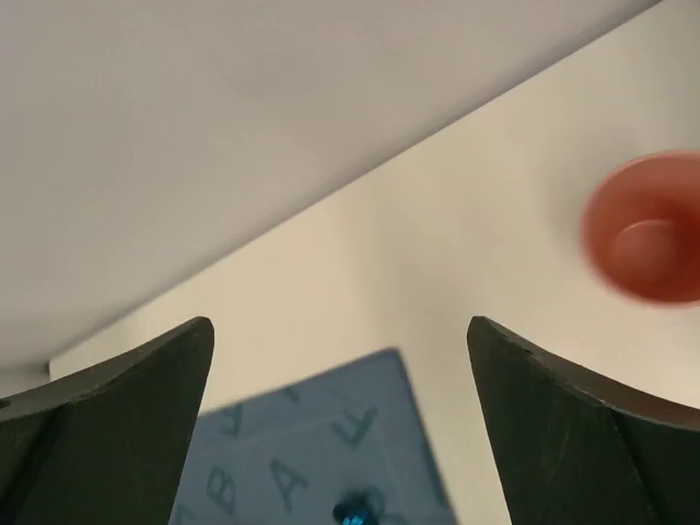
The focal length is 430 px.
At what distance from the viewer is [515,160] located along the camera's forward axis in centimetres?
40.2

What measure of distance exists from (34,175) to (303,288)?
0.934 feet

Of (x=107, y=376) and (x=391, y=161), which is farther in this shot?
(x=391, y=161)

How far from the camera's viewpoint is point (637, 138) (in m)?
0.352

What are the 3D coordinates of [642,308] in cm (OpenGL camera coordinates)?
(23.3, -3.4, -33.7)

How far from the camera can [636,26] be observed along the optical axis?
0.359 meters

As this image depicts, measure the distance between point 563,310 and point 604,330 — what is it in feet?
0.112

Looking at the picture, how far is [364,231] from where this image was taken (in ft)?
1.582

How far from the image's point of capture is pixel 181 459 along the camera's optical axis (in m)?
0.122

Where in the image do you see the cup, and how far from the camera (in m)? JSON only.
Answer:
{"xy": [645, 224], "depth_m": 0.338}

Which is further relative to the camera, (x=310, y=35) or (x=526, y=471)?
(x=310, y=35)

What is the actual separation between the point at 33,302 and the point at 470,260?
1.887 feet

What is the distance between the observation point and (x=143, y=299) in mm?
681

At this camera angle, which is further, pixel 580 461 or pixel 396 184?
pixel 396 184

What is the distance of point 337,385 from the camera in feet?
1.572

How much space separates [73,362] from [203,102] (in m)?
0.691

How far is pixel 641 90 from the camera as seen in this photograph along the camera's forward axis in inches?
13.90

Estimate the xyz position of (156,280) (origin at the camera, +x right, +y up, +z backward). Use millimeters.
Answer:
(-282, -21, -625)
